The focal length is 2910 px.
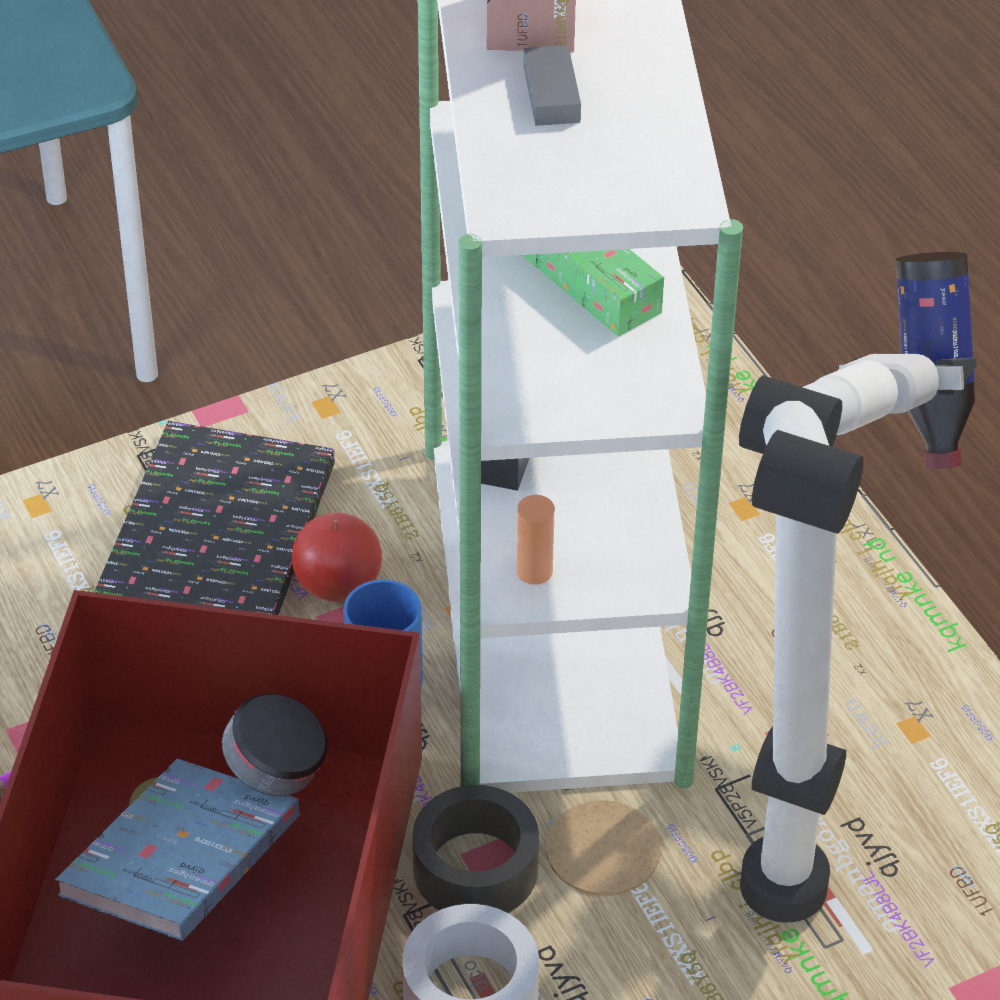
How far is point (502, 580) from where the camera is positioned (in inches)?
95.43

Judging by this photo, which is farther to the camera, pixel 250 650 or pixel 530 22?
pixel 250 650

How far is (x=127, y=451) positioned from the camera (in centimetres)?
283.9

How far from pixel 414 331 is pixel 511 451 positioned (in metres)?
1.606

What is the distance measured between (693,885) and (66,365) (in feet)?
5.157

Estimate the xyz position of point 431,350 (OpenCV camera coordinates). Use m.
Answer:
(-0.064, -0.140, 2.729)

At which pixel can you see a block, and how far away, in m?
[552, 85], 2.178 m

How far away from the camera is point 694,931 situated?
2.455 meters

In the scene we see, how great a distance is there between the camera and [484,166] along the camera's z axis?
84.29 inches

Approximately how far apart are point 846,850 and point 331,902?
17.56 inches

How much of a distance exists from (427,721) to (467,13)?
67.2cm

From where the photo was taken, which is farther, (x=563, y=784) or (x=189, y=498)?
(x=189, y=498)

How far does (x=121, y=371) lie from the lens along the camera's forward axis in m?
3.779

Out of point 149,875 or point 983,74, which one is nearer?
point 149,875

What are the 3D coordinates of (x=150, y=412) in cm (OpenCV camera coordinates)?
(-44.7, -11.2, 372.8)

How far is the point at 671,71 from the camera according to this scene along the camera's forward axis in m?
2.220

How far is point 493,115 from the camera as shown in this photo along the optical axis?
85.89 inches

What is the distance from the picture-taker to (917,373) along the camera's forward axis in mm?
2278
